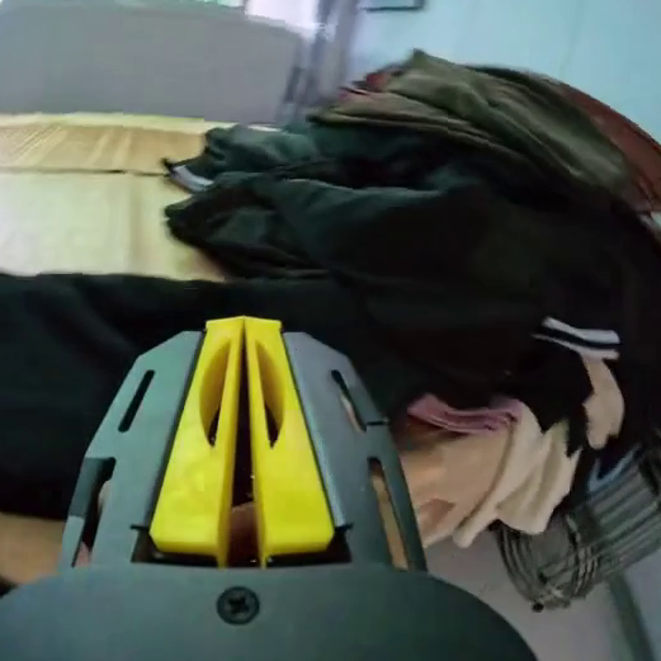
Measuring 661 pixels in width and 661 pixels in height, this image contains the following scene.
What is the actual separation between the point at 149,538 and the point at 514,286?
36.8 cm

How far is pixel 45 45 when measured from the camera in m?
1.112

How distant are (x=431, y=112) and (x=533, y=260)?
0.339 meters

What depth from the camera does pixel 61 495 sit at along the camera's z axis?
15.2 cm

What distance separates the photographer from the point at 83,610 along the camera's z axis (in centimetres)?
3.4

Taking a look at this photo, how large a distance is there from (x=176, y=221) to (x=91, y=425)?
1.278 feet

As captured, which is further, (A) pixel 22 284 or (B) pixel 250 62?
(B) pixel 250 62

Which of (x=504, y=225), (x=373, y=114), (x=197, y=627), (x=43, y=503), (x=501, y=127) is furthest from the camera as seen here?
(x=373, y=114)

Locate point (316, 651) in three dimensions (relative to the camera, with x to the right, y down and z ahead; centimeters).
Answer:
(0.1, 4.6, 3.9)

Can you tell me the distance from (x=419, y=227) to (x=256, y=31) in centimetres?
216.9

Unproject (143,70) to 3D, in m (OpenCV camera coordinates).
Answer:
(-0.959, -1.493, 1.495)

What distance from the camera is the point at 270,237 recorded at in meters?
0.460

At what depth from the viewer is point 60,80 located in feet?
4.174

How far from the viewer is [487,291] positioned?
0.343m

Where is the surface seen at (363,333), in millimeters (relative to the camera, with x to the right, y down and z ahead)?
(36, 3, 389)

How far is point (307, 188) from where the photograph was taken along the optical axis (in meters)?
0.466

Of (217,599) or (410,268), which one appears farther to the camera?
(410,268)

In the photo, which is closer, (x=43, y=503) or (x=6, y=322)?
(x=43, y=503)

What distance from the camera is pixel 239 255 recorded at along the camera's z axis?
0.449m

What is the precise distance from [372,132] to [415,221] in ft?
1.021

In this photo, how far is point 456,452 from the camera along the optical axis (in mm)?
377

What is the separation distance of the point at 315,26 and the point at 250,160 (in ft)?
6.499

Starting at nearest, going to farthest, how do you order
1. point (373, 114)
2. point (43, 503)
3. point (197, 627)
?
point (197, 627) < point (43, 503) < point (373, 114)
